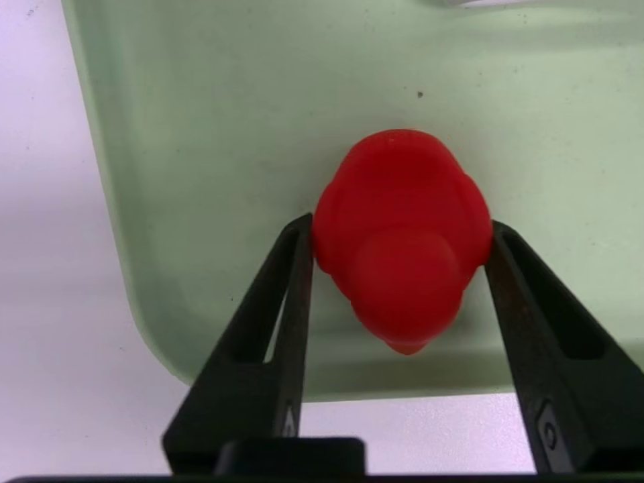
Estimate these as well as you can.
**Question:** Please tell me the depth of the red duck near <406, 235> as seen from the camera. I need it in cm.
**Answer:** 10.8 cm from the camera.

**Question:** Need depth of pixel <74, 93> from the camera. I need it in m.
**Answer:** Roughly 0.133 m from the viewpoint.

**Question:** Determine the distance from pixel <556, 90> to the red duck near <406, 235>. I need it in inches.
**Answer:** The distance is about 2.3 in.

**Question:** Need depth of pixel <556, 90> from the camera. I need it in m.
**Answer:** Roughly 0.111 m from the viewpoint.

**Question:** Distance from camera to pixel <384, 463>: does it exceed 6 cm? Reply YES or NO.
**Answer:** YES.

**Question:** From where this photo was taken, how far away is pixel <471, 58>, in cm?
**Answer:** Somewhere near 11.3 cm.

